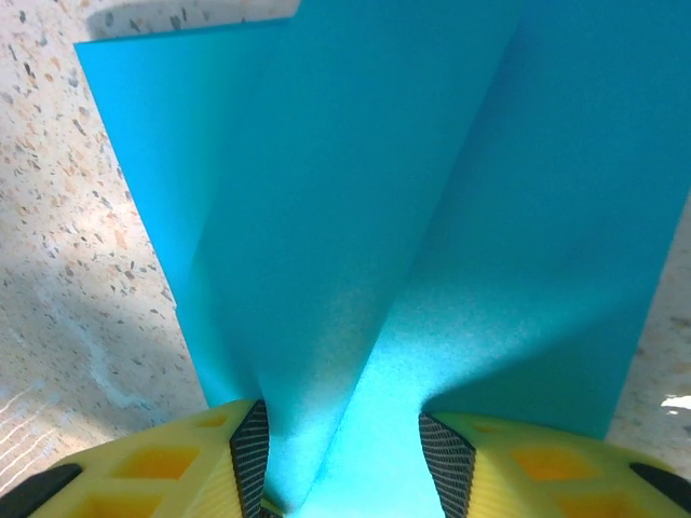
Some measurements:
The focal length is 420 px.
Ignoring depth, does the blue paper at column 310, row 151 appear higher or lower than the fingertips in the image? Higher.
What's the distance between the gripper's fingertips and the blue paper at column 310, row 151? Roughly 0.059 m.
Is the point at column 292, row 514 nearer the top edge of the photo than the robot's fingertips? No.
